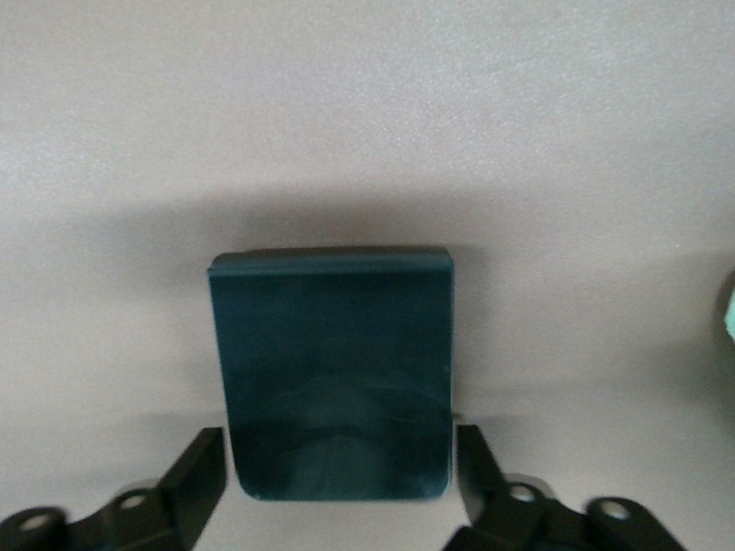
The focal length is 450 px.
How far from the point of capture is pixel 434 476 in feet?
0.46

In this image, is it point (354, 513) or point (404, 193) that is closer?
point (404, 193)

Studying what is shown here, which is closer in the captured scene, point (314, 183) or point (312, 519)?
point (314, 183)

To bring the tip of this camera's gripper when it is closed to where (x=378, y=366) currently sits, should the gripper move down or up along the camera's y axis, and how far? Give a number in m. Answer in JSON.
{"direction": "up", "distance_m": 0.033}

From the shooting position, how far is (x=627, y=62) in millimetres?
121

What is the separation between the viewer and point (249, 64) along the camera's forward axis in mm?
126

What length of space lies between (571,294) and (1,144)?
0.596ft

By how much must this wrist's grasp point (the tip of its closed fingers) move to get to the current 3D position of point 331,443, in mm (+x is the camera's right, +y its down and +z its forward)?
(-2, -7, -24)

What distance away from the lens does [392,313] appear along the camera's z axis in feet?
0.41

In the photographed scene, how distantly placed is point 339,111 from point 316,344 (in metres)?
0.07

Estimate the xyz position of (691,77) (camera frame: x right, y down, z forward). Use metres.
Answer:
(0.088, -0.055, 0.121)

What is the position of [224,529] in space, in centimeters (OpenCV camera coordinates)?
(-5.6, 9.6, 16.8)

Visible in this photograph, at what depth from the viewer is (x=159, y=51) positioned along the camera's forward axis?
126 millimetres

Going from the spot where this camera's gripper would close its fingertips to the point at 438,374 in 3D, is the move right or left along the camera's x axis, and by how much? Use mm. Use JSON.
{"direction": "right", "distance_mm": 31}

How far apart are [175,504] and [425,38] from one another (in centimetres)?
14.1

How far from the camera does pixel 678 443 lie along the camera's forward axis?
14.9cm

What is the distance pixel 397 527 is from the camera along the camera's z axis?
0.16 m

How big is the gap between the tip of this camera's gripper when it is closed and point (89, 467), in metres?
0.10

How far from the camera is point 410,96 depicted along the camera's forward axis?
12.6 cm

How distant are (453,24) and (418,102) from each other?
22mm

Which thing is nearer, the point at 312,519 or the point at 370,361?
the point at 370,361

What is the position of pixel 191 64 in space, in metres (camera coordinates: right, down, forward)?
(-0.051, -0.061, 0.127)

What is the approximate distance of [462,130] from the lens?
0.418 feet

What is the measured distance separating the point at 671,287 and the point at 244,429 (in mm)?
140
